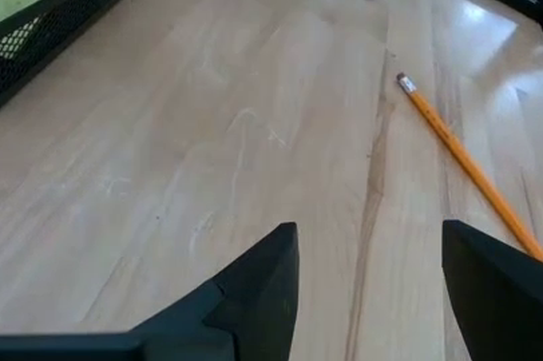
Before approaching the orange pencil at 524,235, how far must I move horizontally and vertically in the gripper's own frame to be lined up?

10.9cm to the right / 7.7cm down.

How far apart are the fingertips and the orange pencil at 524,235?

18.9cm.

